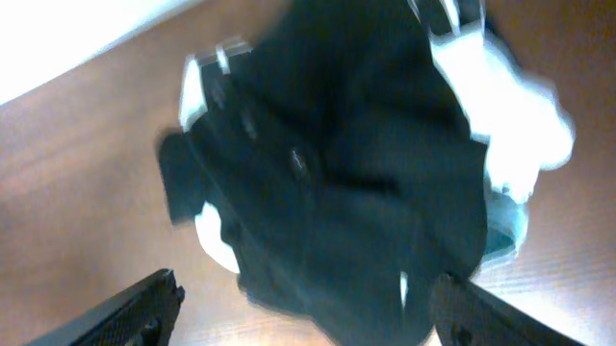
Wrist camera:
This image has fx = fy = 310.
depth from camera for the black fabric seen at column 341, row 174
Estimated at 0.227 m.
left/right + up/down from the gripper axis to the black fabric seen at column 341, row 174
Move the gripper 0.025 m right and 0.025 m down.
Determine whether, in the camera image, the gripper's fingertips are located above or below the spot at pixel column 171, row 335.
In the camera image, the gripper's fingertips are above the spot at pixel column 171, row 335.
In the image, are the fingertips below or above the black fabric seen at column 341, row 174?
The fingertips appear below the black fabric seen at column 341, row 174 in the image.
